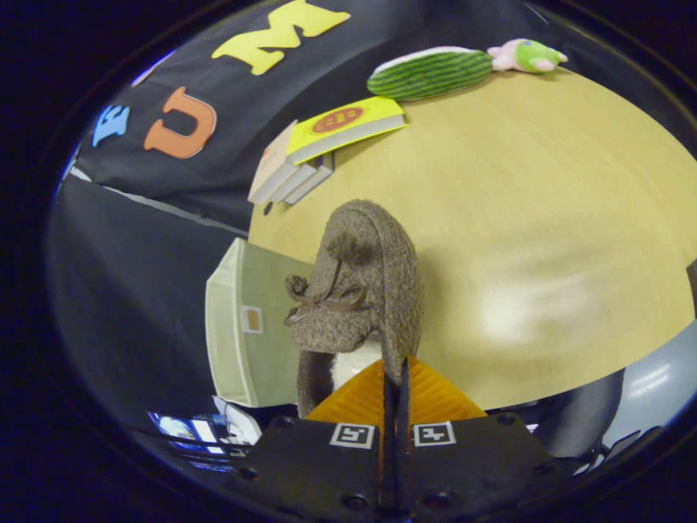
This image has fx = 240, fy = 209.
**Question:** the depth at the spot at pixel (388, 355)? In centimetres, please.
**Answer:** About 12.3 centimetres.

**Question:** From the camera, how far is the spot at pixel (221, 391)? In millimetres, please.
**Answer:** About 344 millimetres.

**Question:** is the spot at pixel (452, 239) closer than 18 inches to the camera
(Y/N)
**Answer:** Y.

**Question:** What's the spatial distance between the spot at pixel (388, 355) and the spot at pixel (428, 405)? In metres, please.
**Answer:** About 0.045 metres.

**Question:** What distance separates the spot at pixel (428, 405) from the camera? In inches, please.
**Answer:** About 3.2 inches.

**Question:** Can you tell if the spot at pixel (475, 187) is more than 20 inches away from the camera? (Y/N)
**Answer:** N.

